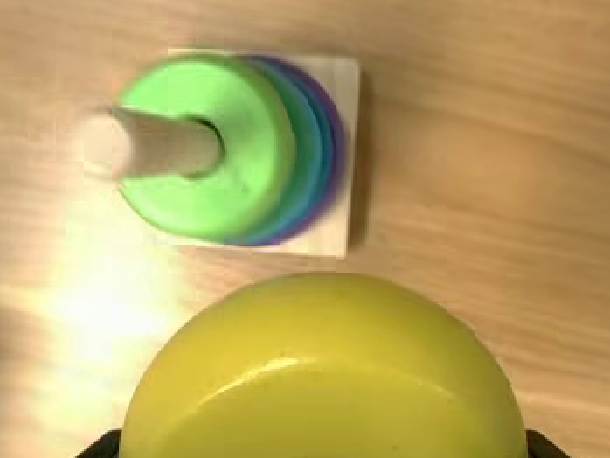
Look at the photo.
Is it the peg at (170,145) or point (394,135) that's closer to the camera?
the peg at (170,145)
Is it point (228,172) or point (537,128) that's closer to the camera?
point (228,172)
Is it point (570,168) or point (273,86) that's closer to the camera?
point (273,86)
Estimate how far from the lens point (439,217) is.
305 mm
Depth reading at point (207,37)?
304 mm
